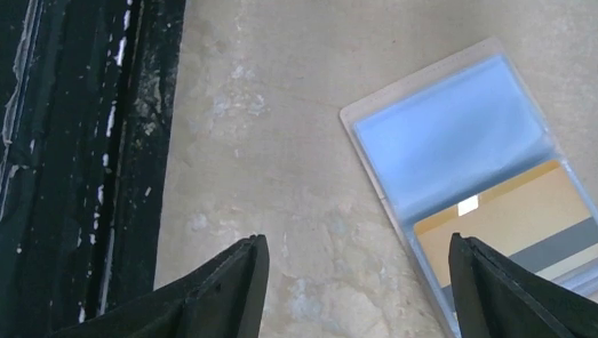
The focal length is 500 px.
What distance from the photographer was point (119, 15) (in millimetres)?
331

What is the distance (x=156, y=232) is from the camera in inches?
11.99

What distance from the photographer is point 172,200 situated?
305 millimetres

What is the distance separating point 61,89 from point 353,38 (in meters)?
0.185

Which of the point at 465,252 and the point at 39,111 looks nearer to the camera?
the point at 465,252

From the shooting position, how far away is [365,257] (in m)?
0.277

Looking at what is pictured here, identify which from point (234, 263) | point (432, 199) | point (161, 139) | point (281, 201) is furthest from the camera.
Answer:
point (161, 139)

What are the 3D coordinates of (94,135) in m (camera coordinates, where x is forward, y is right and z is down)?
(0.318, -0.123, -0.021)

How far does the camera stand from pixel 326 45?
0.302m

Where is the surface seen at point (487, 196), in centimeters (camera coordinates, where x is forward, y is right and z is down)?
(25.2, 9.9, 1.5)

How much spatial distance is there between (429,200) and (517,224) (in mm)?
47

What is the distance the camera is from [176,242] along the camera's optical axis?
0.300m

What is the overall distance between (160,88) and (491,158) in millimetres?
204

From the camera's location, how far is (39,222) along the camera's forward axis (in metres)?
0.314

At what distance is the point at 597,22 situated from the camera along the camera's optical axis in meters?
0.271

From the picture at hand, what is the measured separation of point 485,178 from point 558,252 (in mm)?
52

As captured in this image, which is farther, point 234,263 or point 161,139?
point 161,139

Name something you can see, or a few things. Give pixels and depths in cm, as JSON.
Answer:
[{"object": "table", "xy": [355, 248], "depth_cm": 27.9}]
